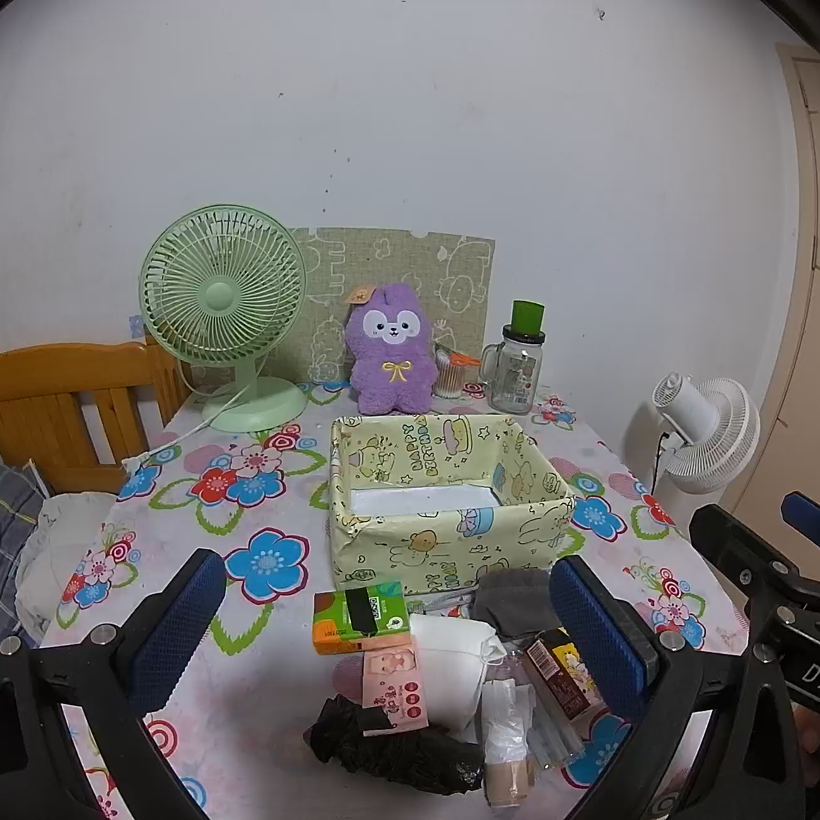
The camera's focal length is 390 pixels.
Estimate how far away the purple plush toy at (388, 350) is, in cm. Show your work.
True size ≈ 12.5 cm
Edge pixels: (354, 355), (431, 345)
Size in pixels = sqrt((431 - 354)^2 + (355 - 345)^2) = 78 px
Depth = focal length * true size / size in pixels = 390 * 12.5 / 78 = 62.5 cm
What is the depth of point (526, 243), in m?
0.617
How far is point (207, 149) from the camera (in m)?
0.469
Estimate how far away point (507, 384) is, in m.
0.616
